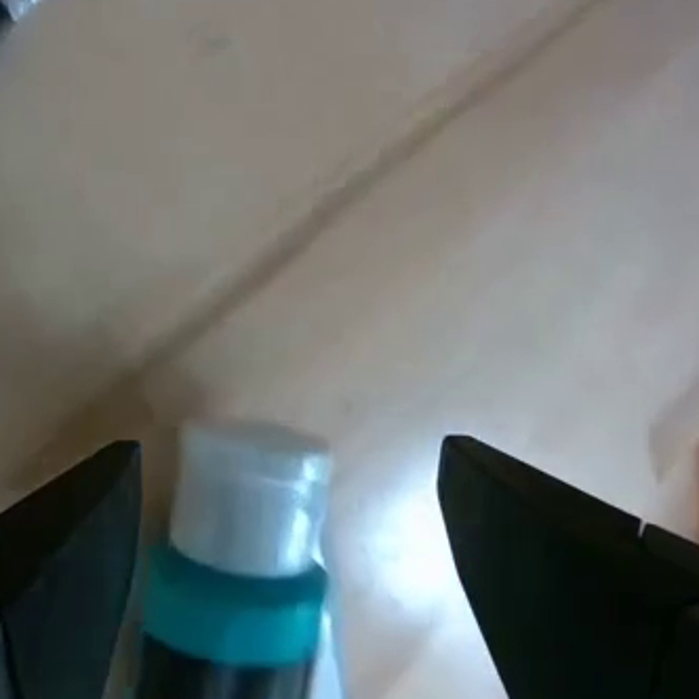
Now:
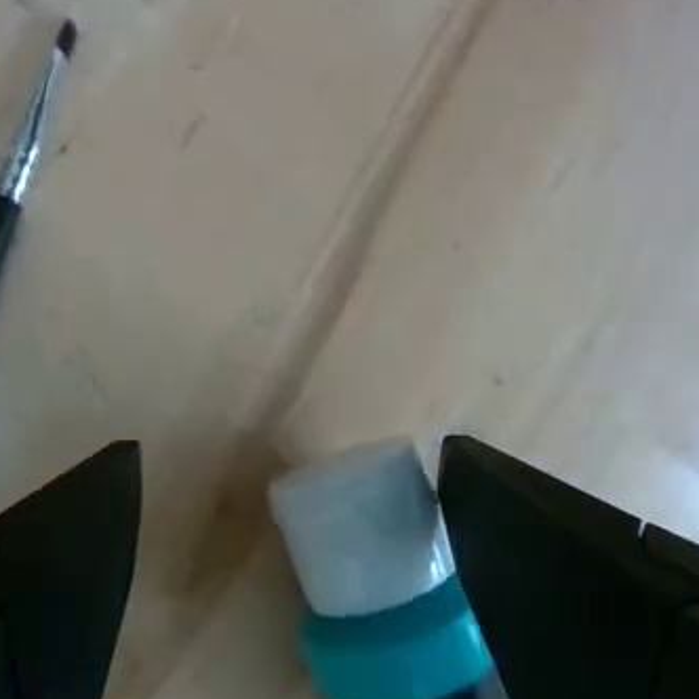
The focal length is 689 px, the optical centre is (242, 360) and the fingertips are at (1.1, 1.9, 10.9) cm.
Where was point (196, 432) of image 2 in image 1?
[83, 350]
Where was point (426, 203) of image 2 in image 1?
[370, 226]
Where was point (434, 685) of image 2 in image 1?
[244, 652]
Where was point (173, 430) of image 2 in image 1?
[61, 340]
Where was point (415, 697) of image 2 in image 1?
[223, 655]
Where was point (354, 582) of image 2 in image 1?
[223, 540]
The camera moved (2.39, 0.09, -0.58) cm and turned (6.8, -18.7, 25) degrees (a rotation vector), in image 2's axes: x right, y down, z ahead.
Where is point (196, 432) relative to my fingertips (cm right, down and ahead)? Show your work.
In image 1: (83, 350)
Lens distortion: small
Without the rotation = (83, 350) rotated by (-6.8, 18.7, -25) degrees = (332, 449)
Disparity in x = 332 - 196 = 136 px
Pixels from centre = 332 - 242 = 90 px
Depth = (focal length · move right - pixels from centre · move ahead) / disparity = (689 · 2.39 - 90 · (-0.58)) / 136 = (1646.71 - (-52.2)) / 136 = 1698.91 / 136 = 12.5 cm
Right of the camera = (x - centre x) · depth / focal length = (196 - 242) · 12.5 / 689 = -0.8 cm
Down from the camera = (y - centre y) · depth / focal length = (432 - 360) · 12.5 / 689 = 1.3 cm
Offset = (right, down, depth) - fingertips = (-0.8, 1.3, 12.5) - (1.1, 1.9, 10.9) = (-1.9, -0.6, 1.6) cm
Between the fingers? no
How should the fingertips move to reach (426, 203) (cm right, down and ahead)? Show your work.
In image 1: (370, 226)
Lens distortion: small
Without the rotation = (370, 226) rotated by (-6.8, 18.7, -25) degrees = (553, 202)
Disparity in x = 553 - 426 = 127 px
Pixels from centre = 553 - 242 = 311 px
Depth = (focal length · move right - pixels from centre · move ahead) / disparity = (689 · 2.39 - 311 · (-0.58)) / 127 = (1646.71 - (-180.38)) / 127 = 1827.09 / 127 = 14.4 cm
Right of the camera = (x - centre x) · depth / focal length = (426 - 242) · 14.4 / 689 = 3.8 cm
Down from the camera = (y - centre y) · depth / focal length = (203 - 360) · 14.4 / 689 = -3.3 cm
Offset = (right, down, depth) - fingertips = (3.8, -3.3, 14.4) - (1.1, 1.9, 10.9) = (2.7, -5.2, 3.5) cm
Between the fingers? no
